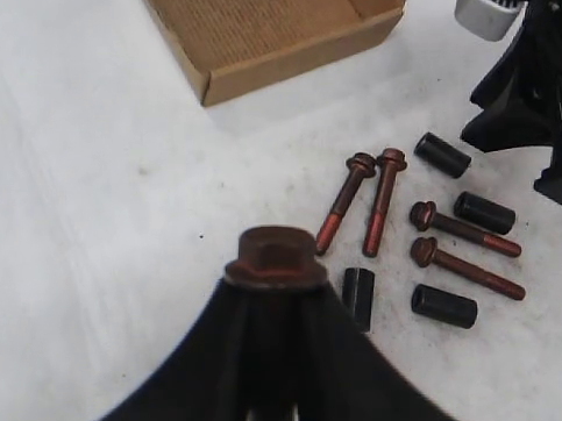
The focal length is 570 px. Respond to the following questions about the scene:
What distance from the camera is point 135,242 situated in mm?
335

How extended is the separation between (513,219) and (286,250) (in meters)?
0.313

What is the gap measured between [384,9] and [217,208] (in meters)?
0.193

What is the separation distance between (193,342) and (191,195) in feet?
0.878

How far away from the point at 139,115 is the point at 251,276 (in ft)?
0.933

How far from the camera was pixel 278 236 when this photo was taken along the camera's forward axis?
10.8 cm

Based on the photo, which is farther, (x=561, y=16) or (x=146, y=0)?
(x=146, y=0)

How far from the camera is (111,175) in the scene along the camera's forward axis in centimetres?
34.7

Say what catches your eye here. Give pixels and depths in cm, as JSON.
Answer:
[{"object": "rusty bolt", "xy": [275, 256], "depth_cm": 10.5}, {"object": "cardboard box", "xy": [178, 47], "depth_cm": 35.6}]

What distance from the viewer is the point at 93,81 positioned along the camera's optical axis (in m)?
0.367

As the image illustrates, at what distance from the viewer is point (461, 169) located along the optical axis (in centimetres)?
38.8

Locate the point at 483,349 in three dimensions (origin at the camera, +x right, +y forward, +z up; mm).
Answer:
(120, 359, -82)

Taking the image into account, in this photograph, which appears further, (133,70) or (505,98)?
(133,70)

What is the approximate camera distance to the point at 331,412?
76 mm

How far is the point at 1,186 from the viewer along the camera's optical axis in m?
0.330

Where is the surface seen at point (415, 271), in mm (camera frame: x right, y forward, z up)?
(84, 367, -38)

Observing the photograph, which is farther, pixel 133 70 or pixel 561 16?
pixel 133 70

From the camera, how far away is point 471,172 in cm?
40.4
